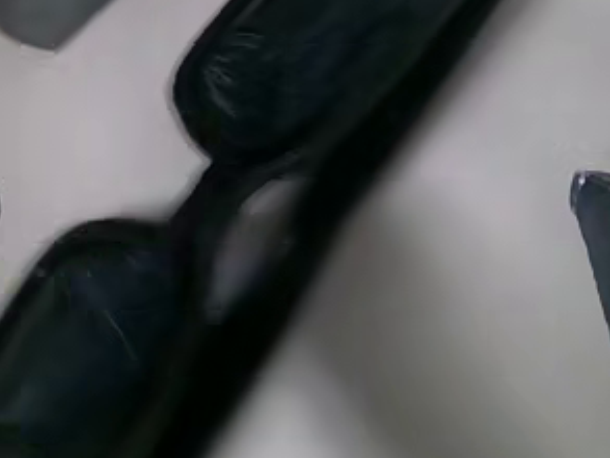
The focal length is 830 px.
Along the camera's viewing axis, the point at column 165, row 5 is 16 centimeters out.
The photo places the point at column 367, row 119 at a depth of 13 centimeters.
Measured point to point, the point at column 367, row 119 and the point at column 165, row 5 are 6 centimeters apart.
From the lens, the point at column 230, row 117 is about 14 centimeters away.
Checking the point at column 456, row 398 against the point at column 150, row 186, the one with less depth is the point at column 456, row 398.
The camera's distance to the point at column 523, row 26 comes out to 13 centimeters.
